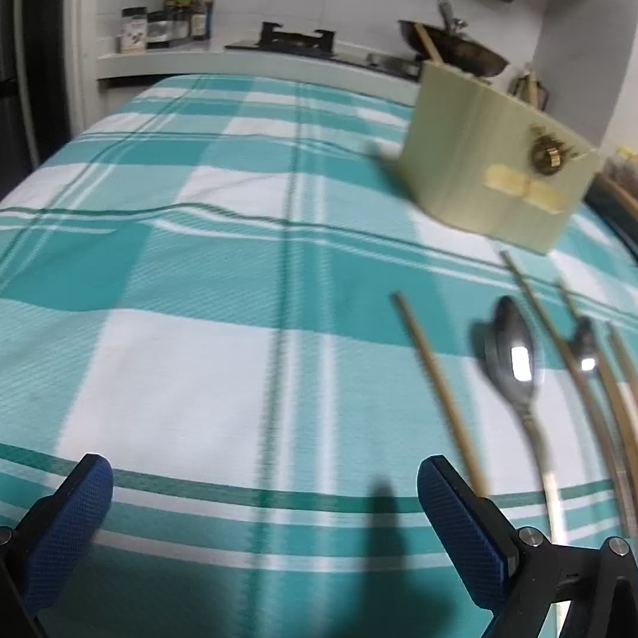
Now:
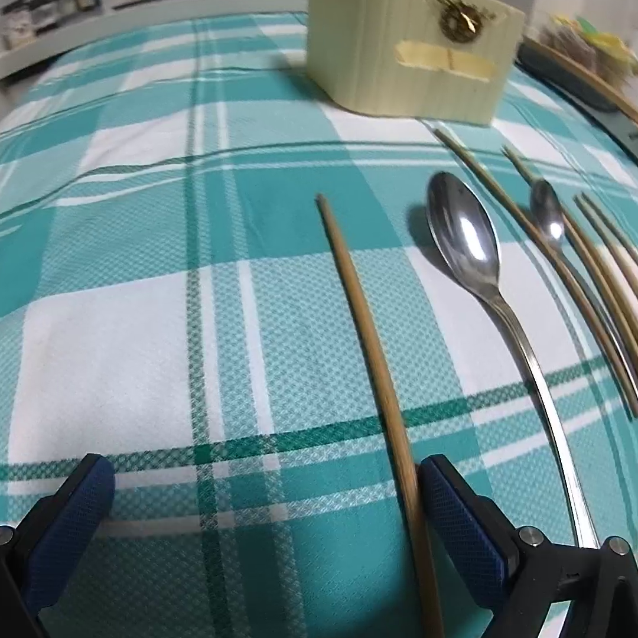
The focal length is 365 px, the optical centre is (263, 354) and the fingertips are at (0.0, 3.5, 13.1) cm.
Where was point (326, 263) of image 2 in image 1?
[397, 355]
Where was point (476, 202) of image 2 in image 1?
[525, 327]
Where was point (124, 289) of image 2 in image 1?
[213, 328]
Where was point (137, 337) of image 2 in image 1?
[219, 376]
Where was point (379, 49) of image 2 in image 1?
[473, 168]
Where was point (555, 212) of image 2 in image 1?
[590, 348]
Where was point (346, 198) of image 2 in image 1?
[420, 300]
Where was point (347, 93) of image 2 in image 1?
[433, 199]
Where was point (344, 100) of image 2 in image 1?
[428, 205]
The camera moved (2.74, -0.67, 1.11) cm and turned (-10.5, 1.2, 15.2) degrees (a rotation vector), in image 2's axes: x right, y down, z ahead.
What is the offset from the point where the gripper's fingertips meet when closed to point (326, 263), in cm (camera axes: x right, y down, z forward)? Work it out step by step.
In image 1: (397, 355)
Lens distortion: too large to triangulate
Depth: about 15.2 cm
Right of the camera = (x - centre x) * depth / focal length = (326 - 263) * 15.2 / 365 = 2.6 cm
Down from the camera = (y - centre y) * depth / focal length = (263 - 354) * 15.2 / 365 = -3.8 cm
Offset = (right, down, depth) - fingertips = (2.6, -3.8, 15.2) - (0.0, 3.5, 13.1) = (2.6, -7.3, 2.1) cm
Between the fingers? no
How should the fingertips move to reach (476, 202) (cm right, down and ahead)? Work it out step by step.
In image 1: (525, 327)
Lens distortion: too large to triangulate
Depth: about 14.3 cm
Right of the camera: about 10.3 cm
Down from the camera: about -7.3 cm
Offset = (right, down, depth) - fingertips = (10.3, -7.3, 14.3) - (0.0, 3.5, 13.1) = (10.3, -10.8, 1.2) cm
Between the fingers? no
